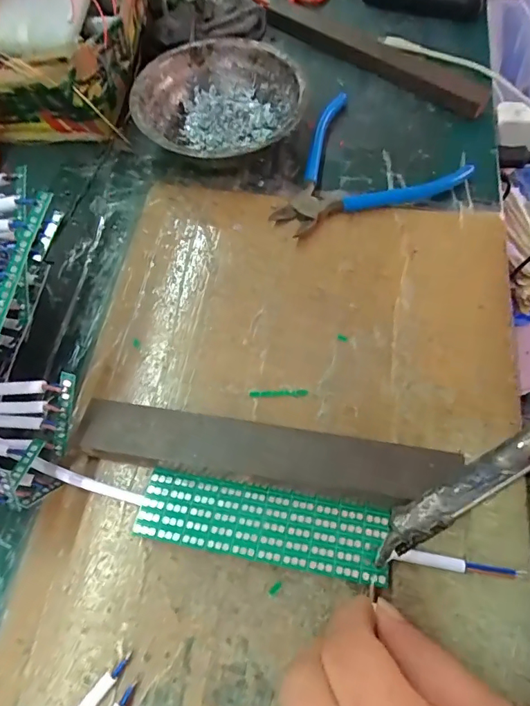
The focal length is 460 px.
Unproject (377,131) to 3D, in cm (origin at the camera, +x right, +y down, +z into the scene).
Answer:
(8.9, -17.5, 36.7)

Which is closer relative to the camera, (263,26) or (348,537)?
(348,537)

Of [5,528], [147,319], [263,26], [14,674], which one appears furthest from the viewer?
[263,26]

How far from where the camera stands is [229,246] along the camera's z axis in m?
0.32

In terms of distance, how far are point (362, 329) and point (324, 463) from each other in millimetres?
95

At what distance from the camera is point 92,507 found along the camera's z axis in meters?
0.25

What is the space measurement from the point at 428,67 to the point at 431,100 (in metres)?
0.04

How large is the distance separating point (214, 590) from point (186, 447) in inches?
2.85

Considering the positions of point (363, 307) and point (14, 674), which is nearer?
point (14, 674)

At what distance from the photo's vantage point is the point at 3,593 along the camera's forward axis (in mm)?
239

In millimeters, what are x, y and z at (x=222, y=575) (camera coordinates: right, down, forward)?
(-22, 114, 236)

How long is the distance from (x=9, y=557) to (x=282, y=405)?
0.552 ft

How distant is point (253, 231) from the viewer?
1.071ft

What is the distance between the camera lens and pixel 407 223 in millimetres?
329

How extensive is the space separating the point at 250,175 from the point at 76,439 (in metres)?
0.23

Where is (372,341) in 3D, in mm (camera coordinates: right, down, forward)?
(68, -7, 291)

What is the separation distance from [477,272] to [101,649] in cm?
31.1

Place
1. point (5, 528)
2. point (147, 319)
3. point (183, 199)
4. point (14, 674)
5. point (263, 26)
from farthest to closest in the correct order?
point (263, 26) → point (183, 199) → point (147, 319) → point (5, 528) → point (14, 674)

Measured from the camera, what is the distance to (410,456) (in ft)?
0.80

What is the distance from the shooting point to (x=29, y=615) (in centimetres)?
23.3

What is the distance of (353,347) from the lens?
29.0 centimetres

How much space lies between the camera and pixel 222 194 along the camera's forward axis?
344 mm

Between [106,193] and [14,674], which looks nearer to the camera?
[14,674]
